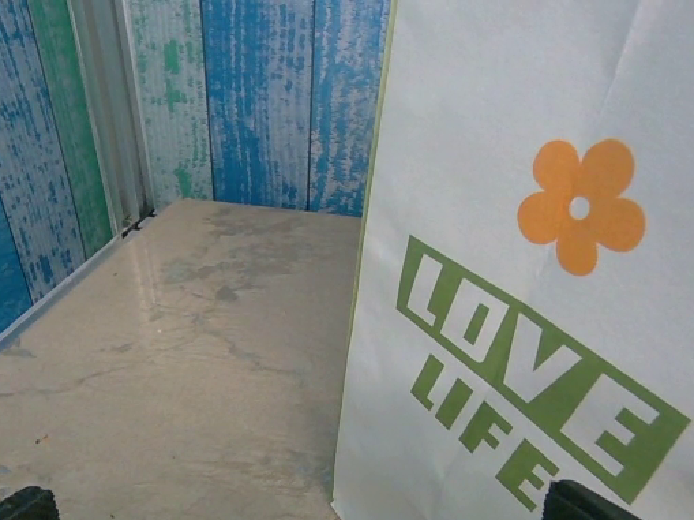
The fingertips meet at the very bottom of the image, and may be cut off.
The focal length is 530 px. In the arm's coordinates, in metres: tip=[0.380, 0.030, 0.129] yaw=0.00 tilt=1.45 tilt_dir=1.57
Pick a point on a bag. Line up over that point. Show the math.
Bag: at (471, 178)
Going straight down, the gripper lands: below the image
Gap right in the image ≈ 0.038 m
Gap up in the image ≈ 0.057 m
Image right, in the arm's axes = (cos(yaw), sin(yaw)) = (cos(0.00), sin(0.00)) = (1.000, 0.000)
Image up, in the arm's axes = (-sin(yaw), cos(yaw)) = (0.000, 1.000)
Move = gap right × image right + gap up × image up = 0.038 × (1.000, 0.000) + 0.057 × (0.000, 1.000) = (0.038, 0.057) m
New position = tip + move = (0.380, 0.030) + (0.038, 0.057) = (0.418, 0.087) m
Length of the move = √(0.038² + 0.057²) = 0.069 m
Lined up before moving (within 0.02 m)? 0.069 ≥ 0.02, so no
